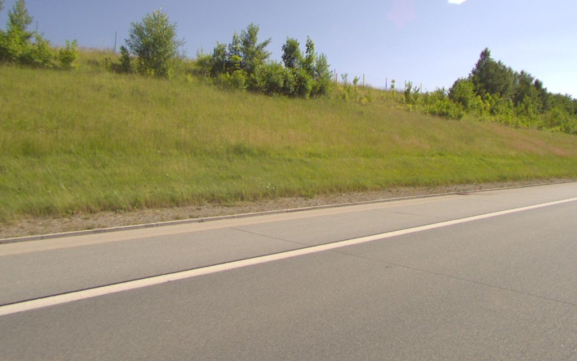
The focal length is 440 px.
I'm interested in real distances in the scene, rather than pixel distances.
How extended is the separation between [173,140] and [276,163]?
3836 mm

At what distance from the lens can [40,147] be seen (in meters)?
11.6

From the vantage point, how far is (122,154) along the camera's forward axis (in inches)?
514

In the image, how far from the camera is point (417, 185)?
19.6 m

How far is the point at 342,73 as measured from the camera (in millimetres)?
36153

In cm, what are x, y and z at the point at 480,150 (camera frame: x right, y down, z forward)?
(1295, -202, 3085)

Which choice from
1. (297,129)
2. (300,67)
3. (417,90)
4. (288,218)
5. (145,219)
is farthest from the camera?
(417,90)

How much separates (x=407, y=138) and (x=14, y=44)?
20755mm

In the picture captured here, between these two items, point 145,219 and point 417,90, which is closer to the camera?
point 145,219

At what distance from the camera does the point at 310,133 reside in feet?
70.0

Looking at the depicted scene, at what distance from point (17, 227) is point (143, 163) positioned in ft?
15.7

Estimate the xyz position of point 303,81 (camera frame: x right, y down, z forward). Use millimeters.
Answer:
(955, -6120, 28226)

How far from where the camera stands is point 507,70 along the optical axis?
80.8 metres

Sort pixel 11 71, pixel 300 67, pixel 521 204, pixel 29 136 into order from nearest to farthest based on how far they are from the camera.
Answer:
pixel 29 136 → pixel 521 204 → pixel 11 71 → pixel 300 67

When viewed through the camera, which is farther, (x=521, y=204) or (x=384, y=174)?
(x=384, y=174)

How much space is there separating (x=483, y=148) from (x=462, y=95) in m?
20.1

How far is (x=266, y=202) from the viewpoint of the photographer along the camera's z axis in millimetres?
13083

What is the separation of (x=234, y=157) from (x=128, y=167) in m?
4.17

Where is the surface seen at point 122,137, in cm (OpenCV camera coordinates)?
(-525, -130, 1369)

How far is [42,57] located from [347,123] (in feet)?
51.7

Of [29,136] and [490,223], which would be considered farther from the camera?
[29,136]

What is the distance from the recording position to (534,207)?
1319 cm

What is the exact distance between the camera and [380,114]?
30.1 metres
